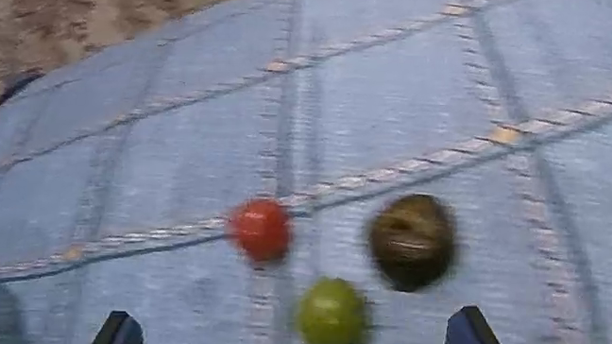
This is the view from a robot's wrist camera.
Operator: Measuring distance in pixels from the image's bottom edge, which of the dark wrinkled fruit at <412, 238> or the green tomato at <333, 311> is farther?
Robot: the dark wrinkled fruit
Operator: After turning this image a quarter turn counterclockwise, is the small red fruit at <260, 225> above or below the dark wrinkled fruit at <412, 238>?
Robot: below
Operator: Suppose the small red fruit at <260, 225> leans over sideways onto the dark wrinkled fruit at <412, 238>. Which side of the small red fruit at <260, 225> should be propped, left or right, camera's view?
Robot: right
